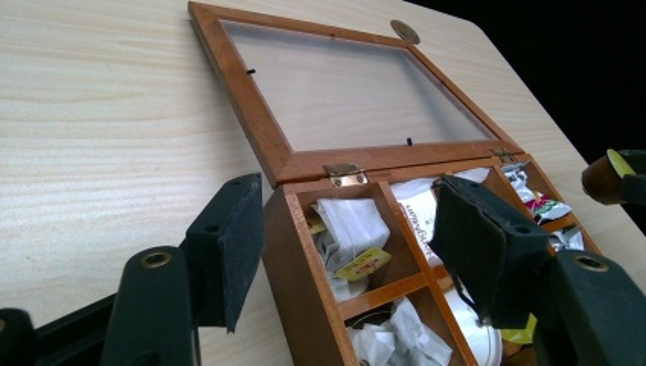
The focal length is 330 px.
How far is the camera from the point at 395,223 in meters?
0.187

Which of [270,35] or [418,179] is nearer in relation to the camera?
[418,179]

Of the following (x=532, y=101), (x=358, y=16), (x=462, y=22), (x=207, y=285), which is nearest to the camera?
(x=207, y=285)

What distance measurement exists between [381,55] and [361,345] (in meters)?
0.299

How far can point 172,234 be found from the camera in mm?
179

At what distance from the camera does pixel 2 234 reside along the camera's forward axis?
146mm

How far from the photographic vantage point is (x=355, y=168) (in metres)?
0.196

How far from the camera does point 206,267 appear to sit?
0.069 meters

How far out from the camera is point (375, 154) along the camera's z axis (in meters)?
0.214

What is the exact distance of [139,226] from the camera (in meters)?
0.173

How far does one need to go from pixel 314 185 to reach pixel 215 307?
108 millimetres

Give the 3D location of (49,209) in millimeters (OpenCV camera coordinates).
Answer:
(-133, 13, 159)

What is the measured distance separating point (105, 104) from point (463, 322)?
244 millimetres

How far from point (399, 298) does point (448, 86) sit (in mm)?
261

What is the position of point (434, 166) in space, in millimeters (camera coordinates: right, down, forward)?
(78, -11, 231)

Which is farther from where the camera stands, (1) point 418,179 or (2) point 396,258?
(1) point 418,179

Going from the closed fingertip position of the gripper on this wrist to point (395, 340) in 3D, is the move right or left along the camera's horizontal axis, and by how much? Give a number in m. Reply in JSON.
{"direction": "right", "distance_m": 0.025}

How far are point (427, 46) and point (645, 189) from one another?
0.301m

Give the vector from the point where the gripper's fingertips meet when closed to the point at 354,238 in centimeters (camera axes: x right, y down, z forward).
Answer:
(0.6, 2.1, 5.8)

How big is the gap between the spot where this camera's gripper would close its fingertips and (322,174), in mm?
71

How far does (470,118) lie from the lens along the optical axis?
12.98 inches

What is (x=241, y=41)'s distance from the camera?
0.870ft

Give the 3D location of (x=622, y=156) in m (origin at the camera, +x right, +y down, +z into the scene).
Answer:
(0.275, -0.025, 0.301)

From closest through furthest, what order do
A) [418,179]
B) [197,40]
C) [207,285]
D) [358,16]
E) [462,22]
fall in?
1. [207,285]
2. [418,179]
3. [197,40]
4. [358,16]
5. [462,22]

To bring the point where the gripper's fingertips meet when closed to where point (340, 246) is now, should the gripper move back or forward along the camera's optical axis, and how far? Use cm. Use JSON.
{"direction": "forward", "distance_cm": 5.1}

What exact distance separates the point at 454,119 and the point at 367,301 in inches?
9.97

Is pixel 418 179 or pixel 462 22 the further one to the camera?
pixel 462 22
